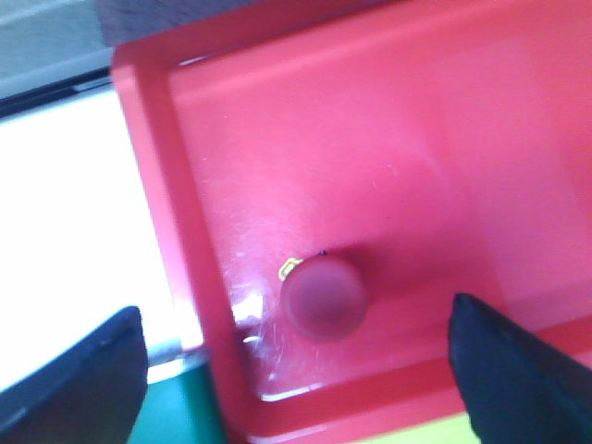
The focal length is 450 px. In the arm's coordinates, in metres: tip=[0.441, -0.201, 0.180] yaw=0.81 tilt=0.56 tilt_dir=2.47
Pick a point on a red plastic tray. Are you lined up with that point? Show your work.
Red plastic tray: at (408, 139)
Going straight down, the gripper lands at: (315, 322)
Gap right in the picture ≈ 0.057 m
Gap up in the picture ≈ 0.103 m
Picture right, in the arm's axes = (cos(yaw), sin(yaw)) = (cos(0.81), sin(0.81)) = (0.689, 0.724)
Picture up, in the arm's axes = (-sin(yaw), cos(yaw)) = (-0.724, 0.689)
Move = gap right × picture right + gap up × picture up = 0.057 × (0.689, 0.724) + 0.103 × (-0.724, 0.689) = (-0.035, 0.112) m
Target = tip + move = (0.441, -0.201) + (-0.035, 0.112) = (0.406, -0.089) m
Length of the move = √((-0.035)² + 0.112²) = 0.117 m
Lined up (within 0.02 m)? 0.117 ≥ 0.02, so no
